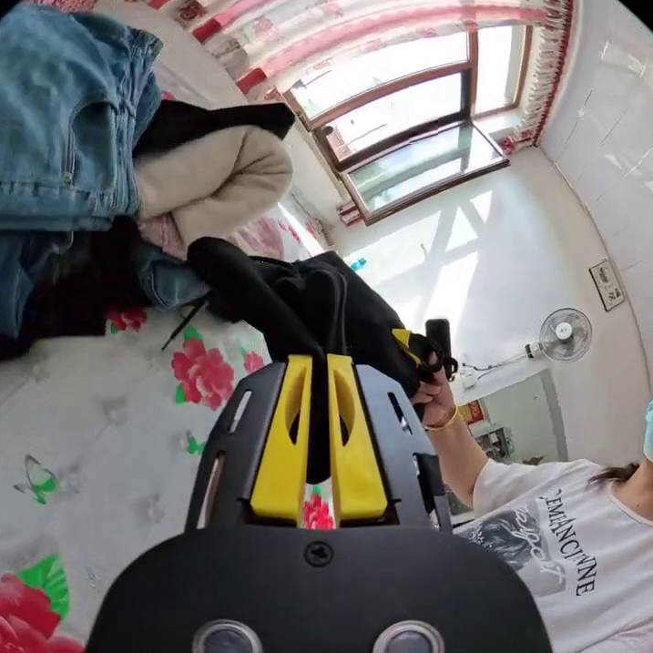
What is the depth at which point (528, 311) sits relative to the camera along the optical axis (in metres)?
1.649

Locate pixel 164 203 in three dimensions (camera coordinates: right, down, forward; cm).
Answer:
(-18.9, -14.9, 24.9)

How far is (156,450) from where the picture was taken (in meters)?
0.249

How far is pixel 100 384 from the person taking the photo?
0.222m

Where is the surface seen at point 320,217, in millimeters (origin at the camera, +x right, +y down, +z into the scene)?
(-55, -973, 2180)

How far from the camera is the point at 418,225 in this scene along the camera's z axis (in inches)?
79.95

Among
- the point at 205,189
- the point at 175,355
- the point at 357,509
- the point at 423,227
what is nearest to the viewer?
the point at 357,509

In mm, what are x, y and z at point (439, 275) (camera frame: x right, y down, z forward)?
(924, -432, 1978)

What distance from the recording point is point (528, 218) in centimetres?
165.6

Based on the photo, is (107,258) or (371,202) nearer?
(107,258)

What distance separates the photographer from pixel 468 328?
1860mm

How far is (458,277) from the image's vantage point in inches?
75.27

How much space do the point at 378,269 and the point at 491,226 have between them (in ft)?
3.443

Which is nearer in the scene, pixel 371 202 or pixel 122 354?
pixel 122 354

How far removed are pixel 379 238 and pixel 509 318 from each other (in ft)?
4.161

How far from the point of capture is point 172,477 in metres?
0.247

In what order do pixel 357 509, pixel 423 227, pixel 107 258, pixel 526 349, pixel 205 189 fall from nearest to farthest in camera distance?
pixel 357 509 → pixel 107 258 → pixel 205 189 → pixel 526 349 → pixel 423 227

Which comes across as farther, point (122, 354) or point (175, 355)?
point (175, 355)

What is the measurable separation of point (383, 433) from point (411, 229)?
2.275 metres

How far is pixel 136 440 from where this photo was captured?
0.232 metres

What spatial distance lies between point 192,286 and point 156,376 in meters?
0.138

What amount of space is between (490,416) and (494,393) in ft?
0.705

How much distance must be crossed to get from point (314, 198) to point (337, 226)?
0.386 m
